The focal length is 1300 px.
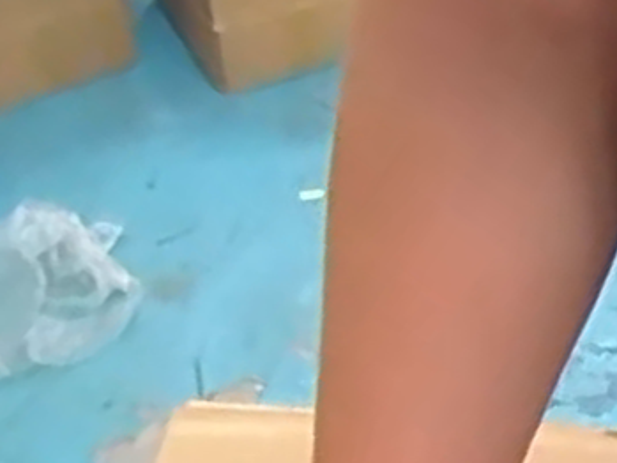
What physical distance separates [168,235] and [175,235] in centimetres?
1.0

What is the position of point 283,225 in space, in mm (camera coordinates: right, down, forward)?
(-35, -9, 1963)

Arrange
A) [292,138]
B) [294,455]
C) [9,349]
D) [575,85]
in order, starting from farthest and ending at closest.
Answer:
[292,138], [9,349], [294,455], [575,85]

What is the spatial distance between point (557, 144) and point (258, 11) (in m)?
1.75

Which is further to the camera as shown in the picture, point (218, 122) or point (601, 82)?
point (218, 122)

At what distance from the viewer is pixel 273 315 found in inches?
73.14

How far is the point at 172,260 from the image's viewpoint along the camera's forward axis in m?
1.93

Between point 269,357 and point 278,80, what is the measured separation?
0.55 metres

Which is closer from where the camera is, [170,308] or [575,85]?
[575,85]

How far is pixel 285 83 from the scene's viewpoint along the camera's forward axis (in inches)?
85.09

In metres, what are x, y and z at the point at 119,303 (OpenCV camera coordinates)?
(-0.260, 0.100, 1.852)

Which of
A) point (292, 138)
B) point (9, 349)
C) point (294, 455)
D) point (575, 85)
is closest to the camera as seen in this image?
point (575, 85)

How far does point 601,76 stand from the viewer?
0.41 m

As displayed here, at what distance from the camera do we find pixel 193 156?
2.07 metres

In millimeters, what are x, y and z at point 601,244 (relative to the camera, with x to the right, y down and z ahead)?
(103, 4, 451)

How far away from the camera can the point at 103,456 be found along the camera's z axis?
1673 mm

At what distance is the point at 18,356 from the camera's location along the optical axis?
1810mm

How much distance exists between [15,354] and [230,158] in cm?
46.8

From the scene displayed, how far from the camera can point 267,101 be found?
7.044 ft

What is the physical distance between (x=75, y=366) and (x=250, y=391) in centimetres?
23.5

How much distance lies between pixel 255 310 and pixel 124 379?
214mm

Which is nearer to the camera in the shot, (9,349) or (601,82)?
(601,82)

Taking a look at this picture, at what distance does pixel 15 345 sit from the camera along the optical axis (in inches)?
71.64
